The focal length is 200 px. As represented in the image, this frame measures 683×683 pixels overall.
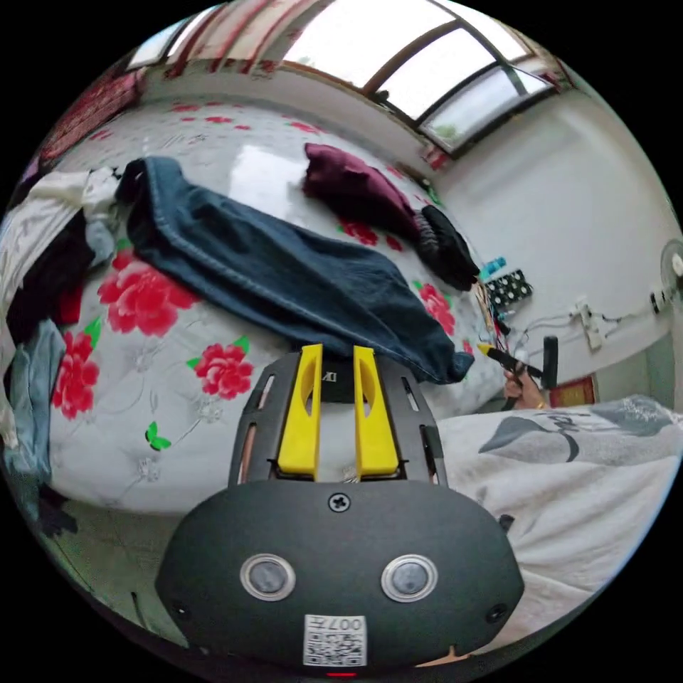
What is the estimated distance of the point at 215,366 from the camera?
9.25 inches

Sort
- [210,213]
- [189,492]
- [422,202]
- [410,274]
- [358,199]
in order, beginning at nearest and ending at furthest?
[189,492]
[210,213]
[358,199]
[410,274]
[422,202]

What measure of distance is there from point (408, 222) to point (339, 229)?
0.905ft

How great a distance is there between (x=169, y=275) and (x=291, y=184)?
1.447 feet

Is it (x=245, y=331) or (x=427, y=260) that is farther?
(x=427, y=260)

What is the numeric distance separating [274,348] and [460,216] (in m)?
1.922

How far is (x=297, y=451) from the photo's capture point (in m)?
0.065

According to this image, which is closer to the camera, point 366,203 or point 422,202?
point 366,203

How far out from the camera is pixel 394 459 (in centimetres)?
6.4

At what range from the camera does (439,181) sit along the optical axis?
1.404 meters

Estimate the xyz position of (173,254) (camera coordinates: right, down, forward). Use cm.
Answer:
(-27.2, -14.9, 22.9)

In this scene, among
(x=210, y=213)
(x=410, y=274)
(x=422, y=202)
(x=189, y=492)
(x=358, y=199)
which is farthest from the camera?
(x=422, y=202)

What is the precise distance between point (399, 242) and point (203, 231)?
0.611 m

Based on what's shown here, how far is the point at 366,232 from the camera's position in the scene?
1.803ft

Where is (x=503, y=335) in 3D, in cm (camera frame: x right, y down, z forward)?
(107.2, -8.2, 108.7)

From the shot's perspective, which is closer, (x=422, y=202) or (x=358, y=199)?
(x=358, y=199)

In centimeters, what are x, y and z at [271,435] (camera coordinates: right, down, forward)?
(-2.8, 3.3, 7.0)

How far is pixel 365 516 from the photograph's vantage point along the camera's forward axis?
1.67 inches

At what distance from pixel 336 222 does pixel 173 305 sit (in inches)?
17.59

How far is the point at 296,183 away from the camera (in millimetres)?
467

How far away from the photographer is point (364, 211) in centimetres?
52.1

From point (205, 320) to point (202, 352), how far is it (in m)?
0.048

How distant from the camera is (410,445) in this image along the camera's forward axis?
2.66 inches
